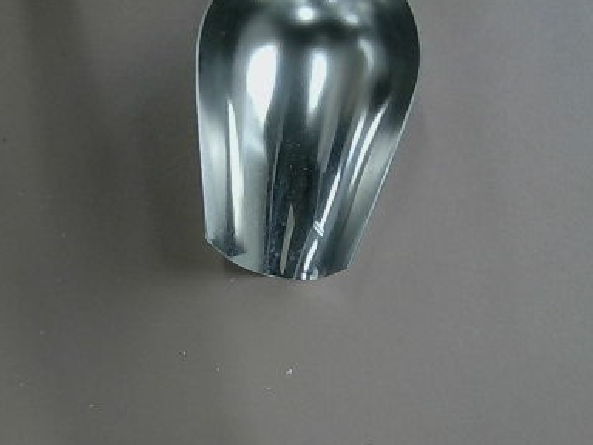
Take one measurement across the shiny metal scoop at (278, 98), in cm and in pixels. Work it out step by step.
True span ~ 9.4 cm
Edge pixels: (198, 98), (411, 98)
Span in pixels = 411 - 198 = 213 px
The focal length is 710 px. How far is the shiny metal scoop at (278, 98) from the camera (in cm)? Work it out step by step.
Depth = focal length * true span / span in pixels = 710 * 9.4 / 213 = 31.3 cm
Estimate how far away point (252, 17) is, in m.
0.31
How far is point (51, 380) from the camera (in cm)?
35.8
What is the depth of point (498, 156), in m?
0.34
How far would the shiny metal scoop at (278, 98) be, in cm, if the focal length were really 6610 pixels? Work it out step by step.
Depth = focal length * true span / span in pixels = 6610 * 9.4 / 213 = 291.7 cm
